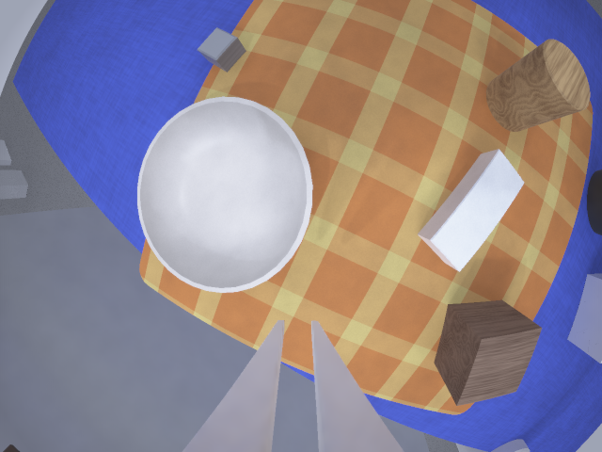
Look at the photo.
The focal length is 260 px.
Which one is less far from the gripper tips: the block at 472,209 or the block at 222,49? block at 472,209
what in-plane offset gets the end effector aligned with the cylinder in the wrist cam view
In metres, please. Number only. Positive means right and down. 0.13, -0.12
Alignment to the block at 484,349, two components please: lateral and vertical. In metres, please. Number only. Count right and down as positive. 0.10, 0.02
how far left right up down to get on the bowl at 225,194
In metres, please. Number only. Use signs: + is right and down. -0.05, -0.06
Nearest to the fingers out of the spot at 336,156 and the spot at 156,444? spot at 336,156
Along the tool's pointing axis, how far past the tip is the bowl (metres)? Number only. 0.06
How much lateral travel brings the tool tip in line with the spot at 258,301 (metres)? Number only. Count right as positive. -0.03
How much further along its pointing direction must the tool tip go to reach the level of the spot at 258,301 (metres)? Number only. 0.06
